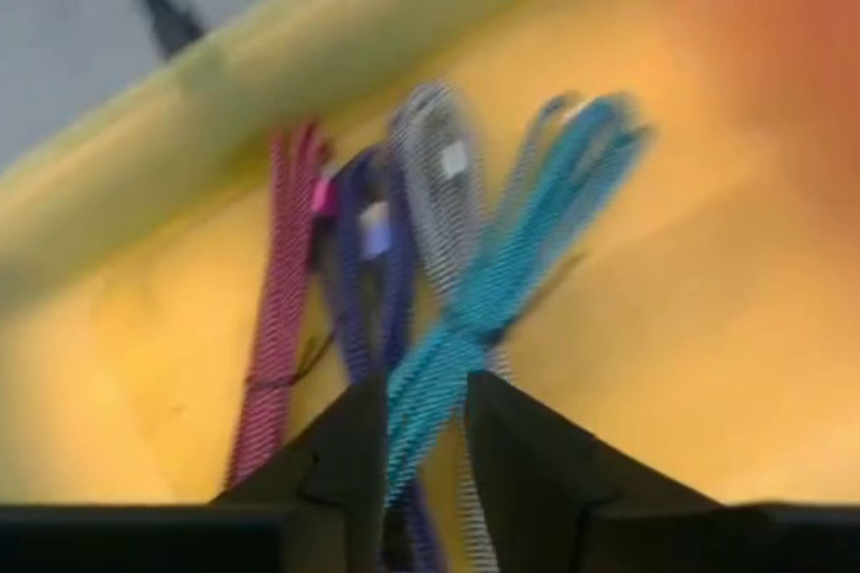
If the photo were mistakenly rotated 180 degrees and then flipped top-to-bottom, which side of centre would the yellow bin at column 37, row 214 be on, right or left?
right
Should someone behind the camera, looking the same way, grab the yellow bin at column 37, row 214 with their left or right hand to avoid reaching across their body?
left
